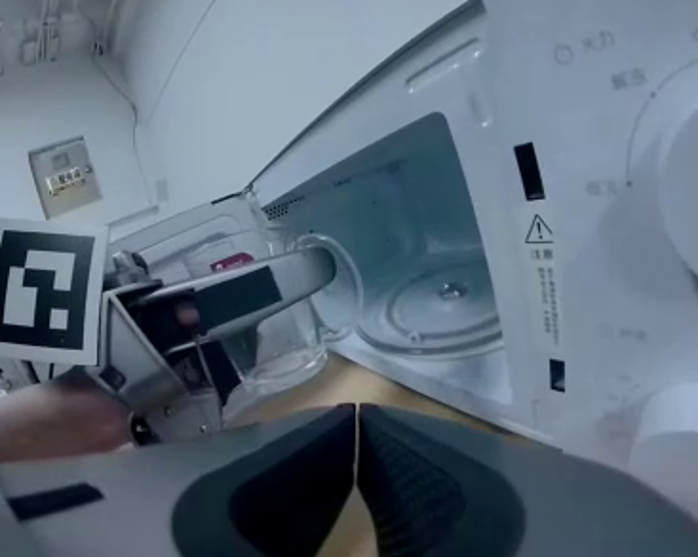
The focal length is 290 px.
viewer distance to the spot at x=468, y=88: 9.5 centimeters
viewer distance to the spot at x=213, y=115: 137.6 centimeters
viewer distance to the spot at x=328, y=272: 16.4 centimeters
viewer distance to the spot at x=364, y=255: 46.0 centimeters
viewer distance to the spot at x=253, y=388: 35.8 centimeters
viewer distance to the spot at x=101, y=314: 10.4 centimeters
